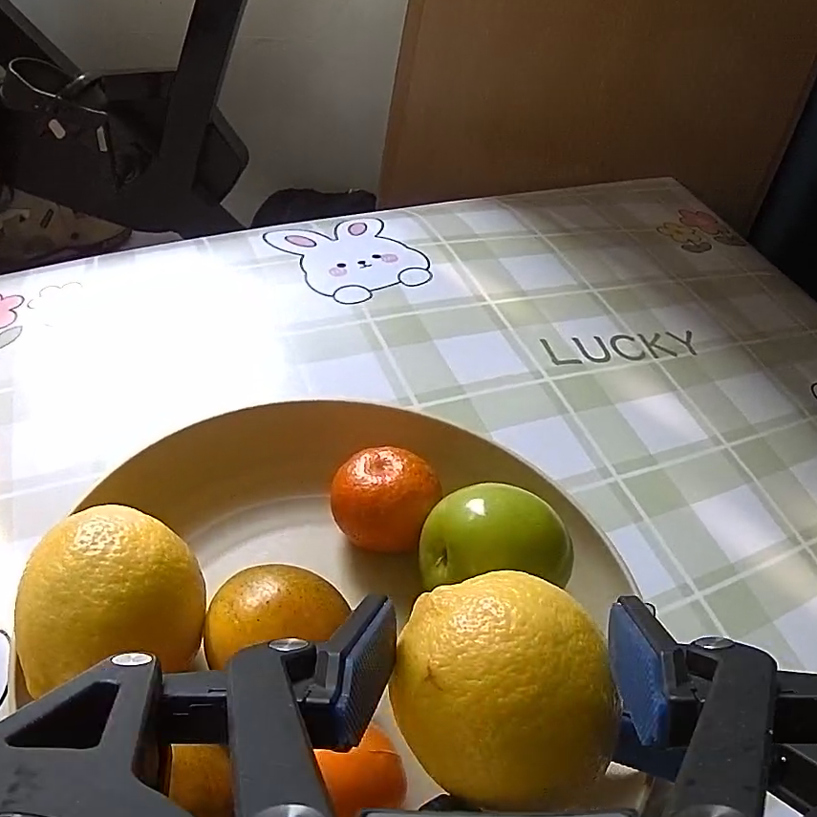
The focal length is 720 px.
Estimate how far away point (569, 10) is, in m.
0.443
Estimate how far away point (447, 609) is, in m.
0.148
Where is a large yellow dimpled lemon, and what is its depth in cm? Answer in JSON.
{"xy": [112, 581], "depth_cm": 15.9}
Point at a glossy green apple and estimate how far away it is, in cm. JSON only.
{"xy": [483, 529], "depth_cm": 20.9}
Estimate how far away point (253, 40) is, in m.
1.037
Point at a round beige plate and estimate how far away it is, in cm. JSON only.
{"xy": [239, 482], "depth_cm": 24.4}
